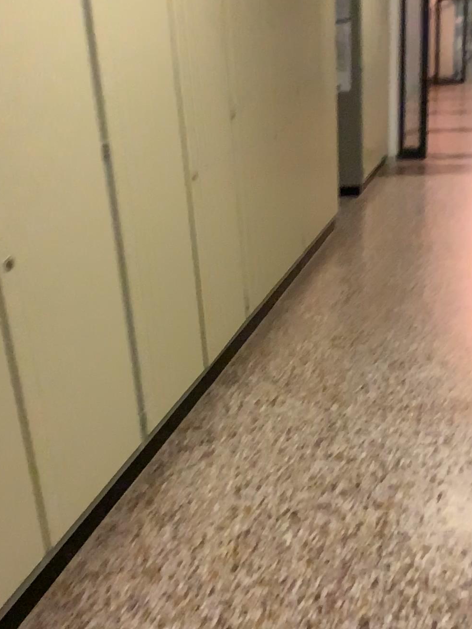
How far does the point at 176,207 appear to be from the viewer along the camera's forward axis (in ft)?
9.62

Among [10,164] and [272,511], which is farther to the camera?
[272,511]

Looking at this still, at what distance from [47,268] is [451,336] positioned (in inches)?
95.7

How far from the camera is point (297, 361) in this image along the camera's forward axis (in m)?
3.70

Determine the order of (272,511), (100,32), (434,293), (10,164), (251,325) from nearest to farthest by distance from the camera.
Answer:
1. (10,164)
2. (100,32)
3. (272,511)
4. (251,325)
5. (434,293)

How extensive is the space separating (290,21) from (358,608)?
3412mm

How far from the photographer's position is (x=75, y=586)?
7.17 feet

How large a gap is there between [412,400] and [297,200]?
1.96 metres

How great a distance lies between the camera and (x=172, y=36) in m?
2.80

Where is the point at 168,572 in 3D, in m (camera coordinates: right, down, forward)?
(-0.20, 0.76, 2.22)

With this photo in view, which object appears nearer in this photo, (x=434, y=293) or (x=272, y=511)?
(x=272, y=511)

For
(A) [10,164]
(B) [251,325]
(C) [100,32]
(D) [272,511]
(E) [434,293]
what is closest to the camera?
(A) [10,164]

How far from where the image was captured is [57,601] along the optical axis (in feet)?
6.98

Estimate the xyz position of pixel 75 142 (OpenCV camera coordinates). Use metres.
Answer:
(-0.46, -0.49, 2.21)

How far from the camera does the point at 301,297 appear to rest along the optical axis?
468 cm

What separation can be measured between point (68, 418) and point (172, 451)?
0.75 meters

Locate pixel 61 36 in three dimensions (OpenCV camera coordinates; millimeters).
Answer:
(-470, -750, 2100)

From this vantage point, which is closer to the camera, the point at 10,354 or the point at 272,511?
the point at 10,354

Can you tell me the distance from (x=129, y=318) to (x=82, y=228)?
0.41m

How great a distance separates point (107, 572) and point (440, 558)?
38.6 inches

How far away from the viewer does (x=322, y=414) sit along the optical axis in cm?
312

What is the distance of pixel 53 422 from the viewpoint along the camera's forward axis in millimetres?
2122

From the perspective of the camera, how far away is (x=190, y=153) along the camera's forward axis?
10.0 ft
